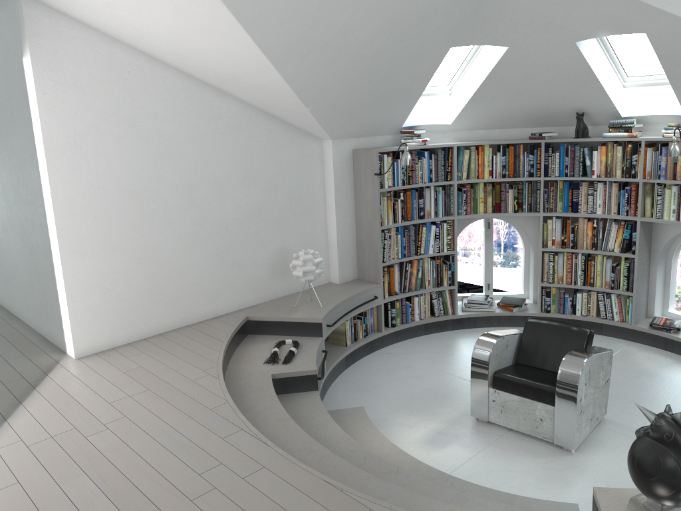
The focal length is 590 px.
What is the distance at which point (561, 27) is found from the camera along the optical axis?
194 inches

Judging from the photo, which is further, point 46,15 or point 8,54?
point 8,54

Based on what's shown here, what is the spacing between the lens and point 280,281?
5721mm

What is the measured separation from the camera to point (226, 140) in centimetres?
513

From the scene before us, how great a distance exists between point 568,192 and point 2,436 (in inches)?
213

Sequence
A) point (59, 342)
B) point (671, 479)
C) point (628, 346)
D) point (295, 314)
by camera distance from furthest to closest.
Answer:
point (628, 346) > point (295, 314) > point (59, 342) > point (671, 479)

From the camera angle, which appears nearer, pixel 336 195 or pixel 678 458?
pixel 678 458

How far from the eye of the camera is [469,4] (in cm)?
449

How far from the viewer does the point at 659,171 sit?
18.3ft

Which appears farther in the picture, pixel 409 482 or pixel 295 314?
pixel 295 314

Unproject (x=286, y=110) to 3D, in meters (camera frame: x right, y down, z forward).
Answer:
(-0.47, -1.11, 5.14)

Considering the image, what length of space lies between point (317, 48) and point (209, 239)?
193 centimetres

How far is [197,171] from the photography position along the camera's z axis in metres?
4.97

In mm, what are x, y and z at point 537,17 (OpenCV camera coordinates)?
(1623, -1811, 4851)

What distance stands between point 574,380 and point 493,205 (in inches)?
106

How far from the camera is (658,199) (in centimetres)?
564

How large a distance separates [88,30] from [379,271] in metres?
3.36

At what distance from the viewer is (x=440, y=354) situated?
5935 mm

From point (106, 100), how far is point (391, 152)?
2844mm

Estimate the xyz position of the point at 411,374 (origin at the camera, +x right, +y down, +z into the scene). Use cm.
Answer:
(67, 128, 550)

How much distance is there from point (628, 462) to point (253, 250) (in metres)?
3.60

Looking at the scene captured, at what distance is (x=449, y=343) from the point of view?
6193 millimetres

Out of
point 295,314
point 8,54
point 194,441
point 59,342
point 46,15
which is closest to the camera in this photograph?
point 194,441
